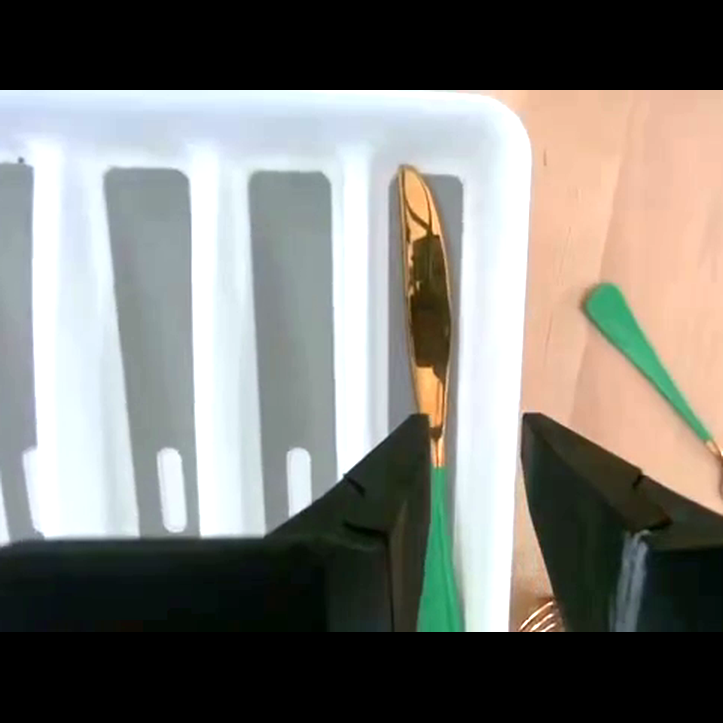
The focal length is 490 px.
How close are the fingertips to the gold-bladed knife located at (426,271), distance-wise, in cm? It measures 12.4 centimetres.
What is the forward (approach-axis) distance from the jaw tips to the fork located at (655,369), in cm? Roughly 12.5 centimetres ahead of the tips.
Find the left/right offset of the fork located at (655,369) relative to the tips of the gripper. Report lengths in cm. Best guess: 9.8 centimetres to the right.
